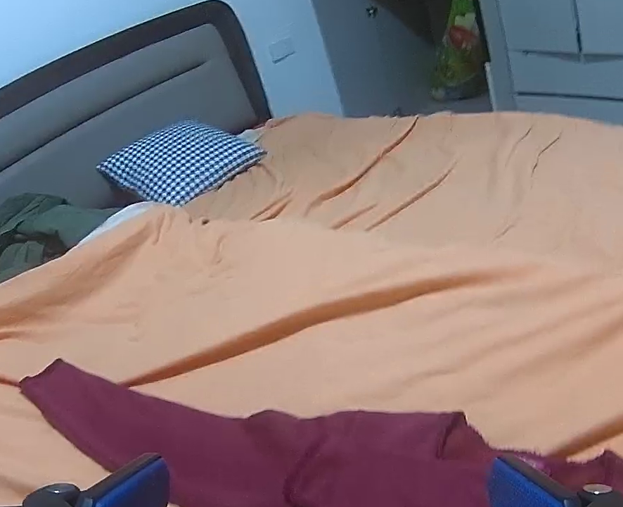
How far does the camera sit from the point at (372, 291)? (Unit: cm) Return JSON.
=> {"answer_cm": 69.9}
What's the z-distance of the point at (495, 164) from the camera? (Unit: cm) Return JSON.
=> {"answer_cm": 125.9}
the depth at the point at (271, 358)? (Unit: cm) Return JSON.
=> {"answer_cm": 67.5}
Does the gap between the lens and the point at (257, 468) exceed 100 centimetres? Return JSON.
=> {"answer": false}
